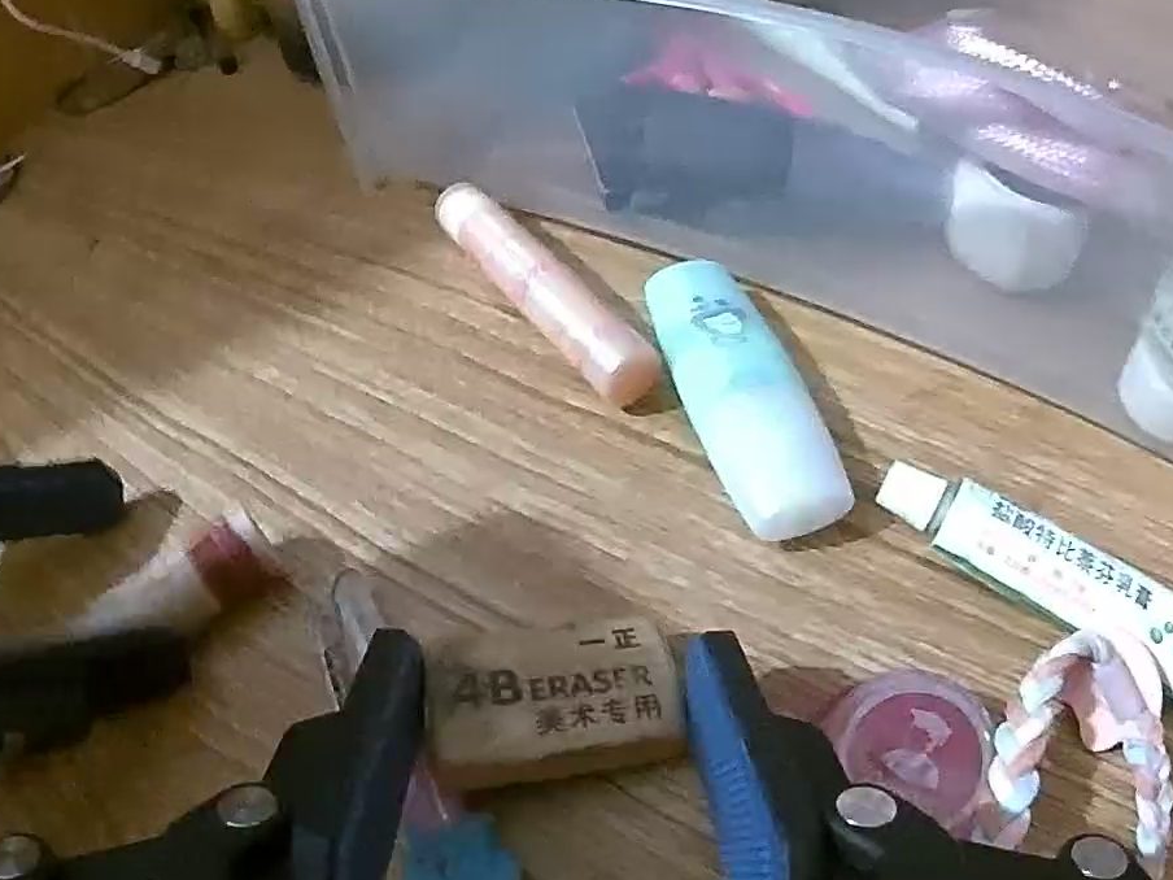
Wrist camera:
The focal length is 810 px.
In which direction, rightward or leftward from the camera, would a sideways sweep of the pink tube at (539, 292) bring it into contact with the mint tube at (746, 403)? rightward
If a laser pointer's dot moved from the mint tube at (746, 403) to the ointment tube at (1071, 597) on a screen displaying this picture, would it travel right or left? right
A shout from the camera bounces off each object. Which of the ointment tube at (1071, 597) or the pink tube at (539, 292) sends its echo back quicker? the ointment tube
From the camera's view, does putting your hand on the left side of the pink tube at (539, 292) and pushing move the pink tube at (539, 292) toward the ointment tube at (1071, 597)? yes
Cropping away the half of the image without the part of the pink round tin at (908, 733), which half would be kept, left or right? right
